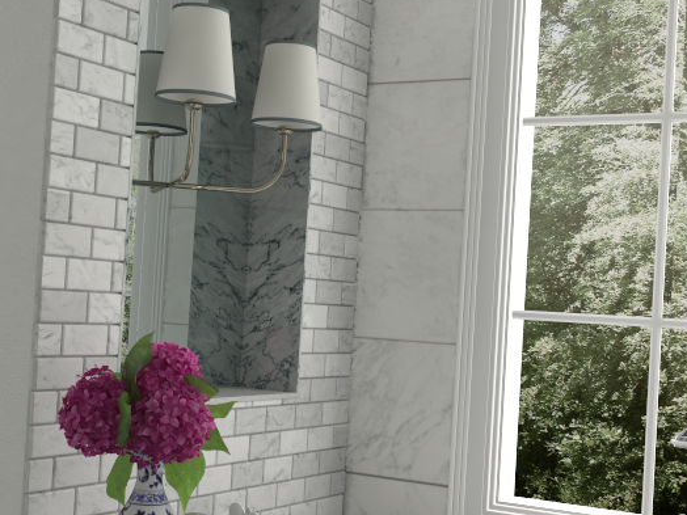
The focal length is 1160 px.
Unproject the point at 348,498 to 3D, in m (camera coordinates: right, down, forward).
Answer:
(0.01, 0.69, 3.30)

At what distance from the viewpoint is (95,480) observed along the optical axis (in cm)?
244

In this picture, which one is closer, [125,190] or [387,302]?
[125,190]

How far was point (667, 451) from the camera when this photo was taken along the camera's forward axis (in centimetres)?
788

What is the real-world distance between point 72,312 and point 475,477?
4.11 ft

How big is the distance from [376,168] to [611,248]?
5.20m

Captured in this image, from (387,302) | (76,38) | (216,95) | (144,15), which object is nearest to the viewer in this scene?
(76,38)

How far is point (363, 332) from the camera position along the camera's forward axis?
3.30 meters

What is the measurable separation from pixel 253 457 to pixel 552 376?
571 centimetres

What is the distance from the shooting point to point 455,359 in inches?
124

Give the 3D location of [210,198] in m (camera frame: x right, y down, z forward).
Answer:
(-0.35, -0.15, 3.04)

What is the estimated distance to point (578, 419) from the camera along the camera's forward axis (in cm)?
823

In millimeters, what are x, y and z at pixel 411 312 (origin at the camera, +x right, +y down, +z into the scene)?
(189, 154, 3229)

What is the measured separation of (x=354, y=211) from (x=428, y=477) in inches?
30.6

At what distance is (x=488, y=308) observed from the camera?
10.2 feet

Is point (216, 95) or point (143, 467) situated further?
point (216, 95)

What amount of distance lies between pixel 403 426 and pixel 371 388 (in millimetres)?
144

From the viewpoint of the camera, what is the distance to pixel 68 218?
236cm

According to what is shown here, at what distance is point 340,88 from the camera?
3.22 m

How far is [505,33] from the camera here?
3133 millimetres

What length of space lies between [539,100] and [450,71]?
18.0 ft

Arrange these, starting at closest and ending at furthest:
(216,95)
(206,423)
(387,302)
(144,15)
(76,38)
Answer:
(206,423)
(76,38)
(216,95)
(144,15)
(387,302)

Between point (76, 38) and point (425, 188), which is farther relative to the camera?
point (425, 188)
